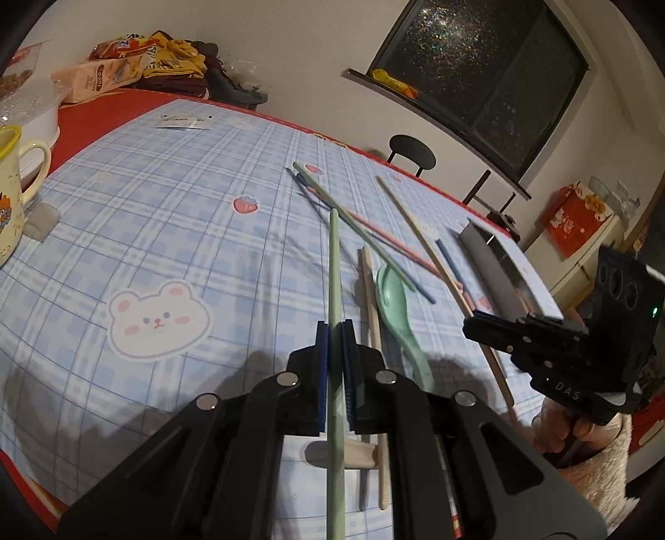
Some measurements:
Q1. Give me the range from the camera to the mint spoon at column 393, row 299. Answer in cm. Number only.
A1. 20.1

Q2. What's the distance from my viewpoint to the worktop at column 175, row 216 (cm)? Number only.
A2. 18.1

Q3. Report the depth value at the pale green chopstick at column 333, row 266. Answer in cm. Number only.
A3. 14.4

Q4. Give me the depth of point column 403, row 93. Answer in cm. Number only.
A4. 101.7

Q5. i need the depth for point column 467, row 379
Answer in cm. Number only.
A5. 19.7

